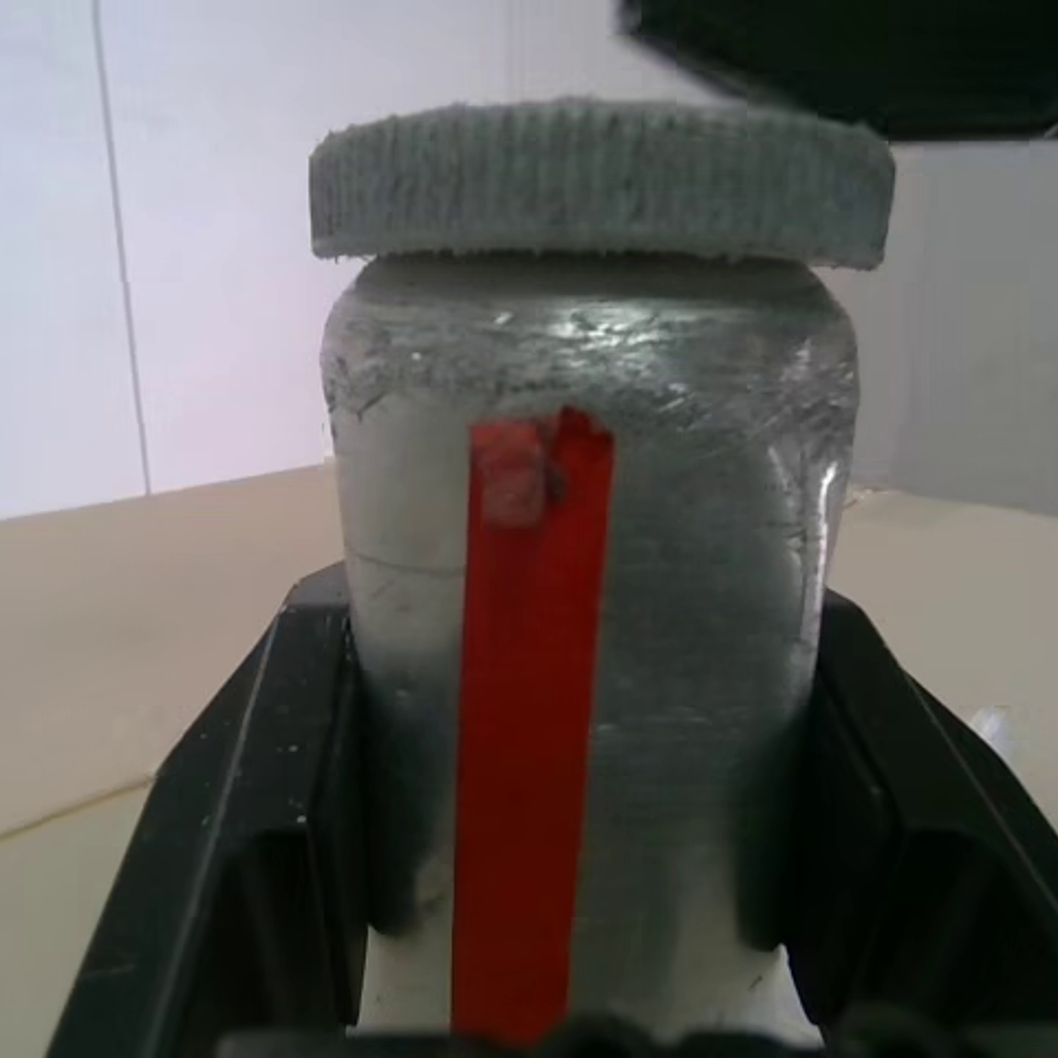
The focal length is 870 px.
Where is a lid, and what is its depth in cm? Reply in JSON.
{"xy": [600, 181], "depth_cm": 5.6}
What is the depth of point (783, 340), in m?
0.061
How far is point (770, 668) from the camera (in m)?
0.064
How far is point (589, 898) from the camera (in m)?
0.066
